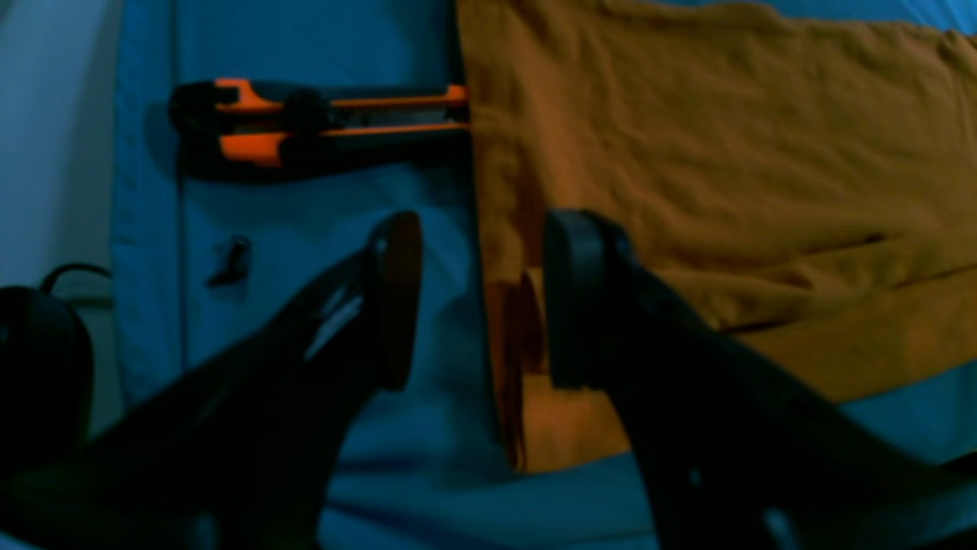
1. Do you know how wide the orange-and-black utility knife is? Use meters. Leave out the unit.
0.035
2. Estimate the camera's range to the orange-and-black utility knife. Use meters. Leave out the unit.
0.192
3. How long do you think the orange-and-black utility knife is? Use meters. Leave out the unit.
0.135
